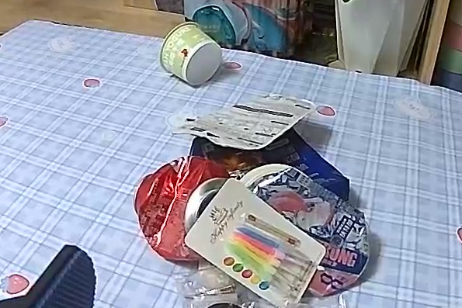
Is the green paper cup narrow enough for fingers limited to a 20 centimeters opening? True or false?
True.

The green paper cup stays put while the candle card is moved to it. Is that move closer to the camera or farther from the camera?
farther

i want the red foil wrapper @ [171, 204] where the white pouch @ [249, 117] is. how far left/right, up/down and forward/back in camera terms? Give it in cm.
6.3 to the right, then 8.0 up, then 12.2 forward

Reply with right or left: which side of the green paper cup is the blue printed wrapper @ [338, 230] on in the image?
right

